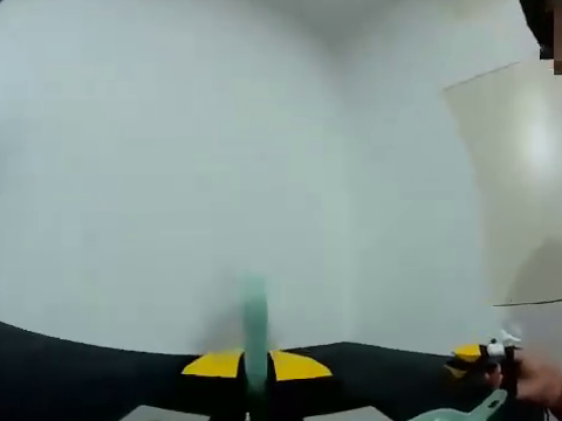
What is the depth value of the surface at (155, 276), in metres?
0.501 metres.
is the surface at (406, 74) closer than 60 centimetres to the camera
No.
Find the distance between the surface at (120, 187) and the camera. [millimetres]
488 millimetres.
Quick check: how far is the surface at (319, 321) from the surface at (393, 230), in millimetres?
406 millimetres.
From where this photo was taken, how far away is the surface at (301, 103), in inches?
35.3 inches.
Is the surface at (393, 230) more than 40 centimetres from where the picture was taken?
Yes.
